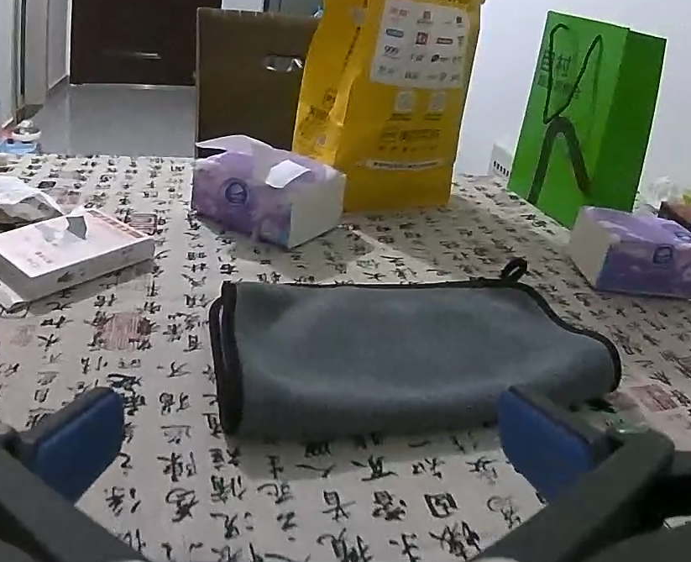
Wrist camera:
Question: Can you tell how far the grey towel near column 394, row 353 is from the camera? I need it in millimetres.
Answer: Looks like 448 millimetres.

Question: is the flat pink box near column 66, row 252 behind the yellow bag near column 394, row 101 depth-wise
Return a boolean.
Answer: False

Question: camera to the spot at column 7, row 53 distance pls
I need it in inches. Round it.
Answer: Its depth is about 116 inches.

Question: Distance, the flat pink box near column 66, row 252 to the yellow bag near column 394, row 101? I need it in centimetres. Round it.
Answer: Roughly 37 centimetres.

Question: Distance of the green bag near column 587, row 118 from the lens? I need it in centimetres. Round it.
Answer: Depth: 74 centimetres.

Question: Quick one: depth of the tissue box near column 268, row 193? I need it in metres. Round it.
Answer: 0.59 metres.

